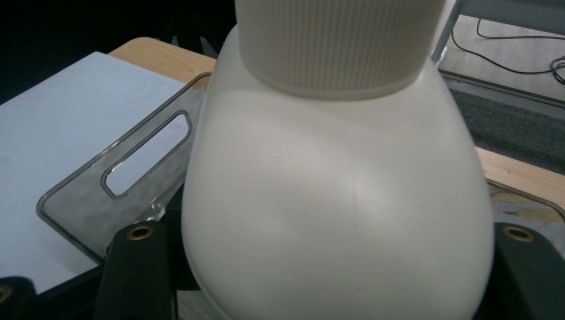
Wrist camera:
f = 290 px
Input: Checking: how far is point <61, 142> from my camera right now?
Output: 303 mm.
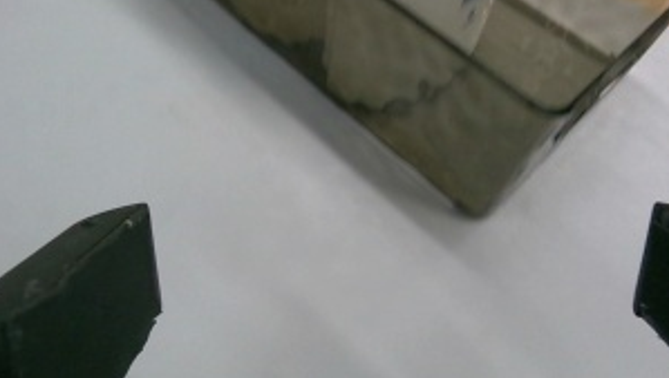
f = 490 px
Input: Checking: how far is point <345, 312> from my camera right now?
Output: 191 mm.
